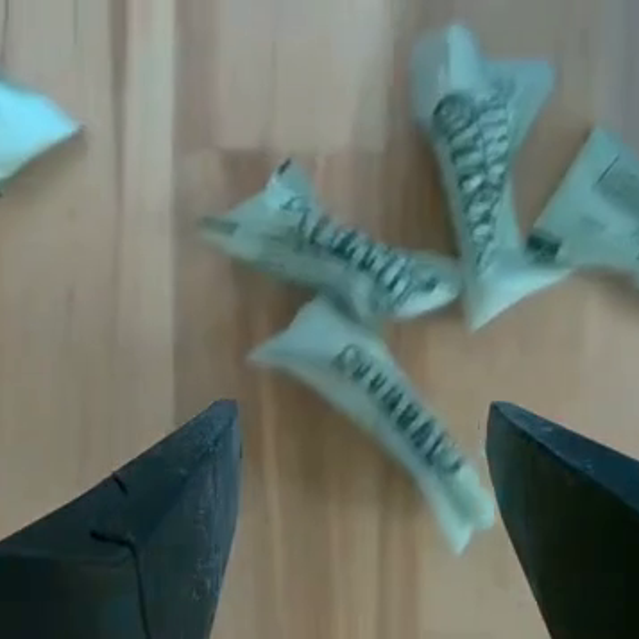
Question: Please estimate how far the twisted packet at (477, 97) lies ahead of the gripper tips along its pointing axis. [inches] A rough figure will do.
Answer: Around 1 in

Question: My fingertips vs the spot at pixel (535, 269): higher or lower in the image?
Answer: Lower

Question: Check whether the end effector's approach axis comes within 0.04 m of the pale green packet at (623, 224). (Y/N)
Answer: N

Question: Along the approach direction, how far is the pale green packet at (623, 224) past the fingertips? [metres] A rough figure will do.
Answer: Around 0.02 m

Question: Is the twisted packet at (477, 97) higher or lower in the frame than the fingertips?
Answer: Higher

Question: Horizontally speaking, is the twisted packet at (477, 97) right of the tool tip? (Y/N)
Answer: Y

